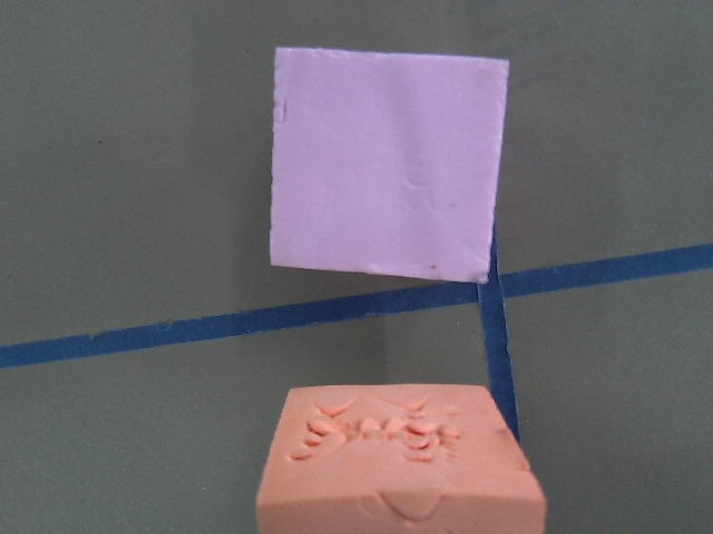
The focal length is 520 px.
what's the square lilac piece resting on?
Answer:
a grey surface, by the stripes
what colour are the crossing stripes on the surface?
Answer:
The crossing stripes are blue.
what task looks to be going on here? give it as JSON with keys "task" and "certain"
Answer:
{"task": "possibly approaching a square foam-like block to pick it up or just after placing it", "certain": false}
From the spot at pixel [533, 104], how far is the pale pink-lilac block at [384, 179] in m?
Answer:
0.085
